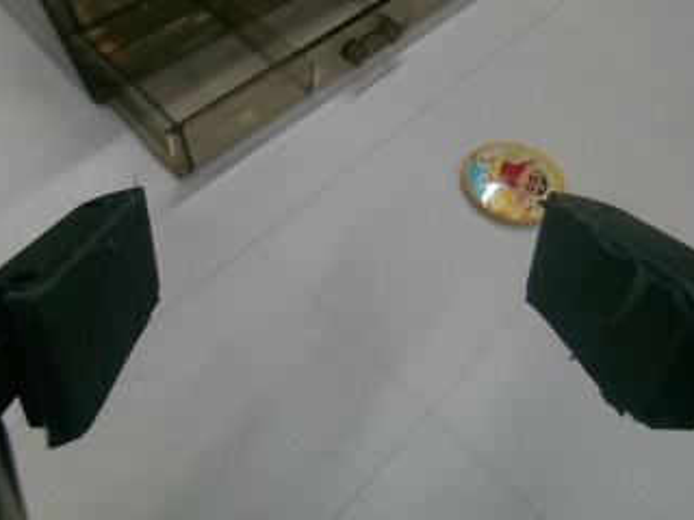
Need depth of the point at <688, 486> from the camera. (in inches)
Maybe 6.3 inches.
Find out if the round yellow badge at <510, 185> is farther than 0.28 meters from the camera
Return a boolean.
false
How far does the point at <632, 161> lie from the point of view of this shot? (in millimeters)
About 229 millimeters.
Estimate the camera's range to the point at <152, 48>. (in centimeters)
Its depth is about 22.2 centimeters.
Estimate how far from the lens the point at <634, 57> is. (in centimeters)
26.6 centimeters from the camera.
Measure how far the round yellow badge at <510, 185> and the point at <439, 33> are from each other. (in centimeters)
~11.0 centimeters
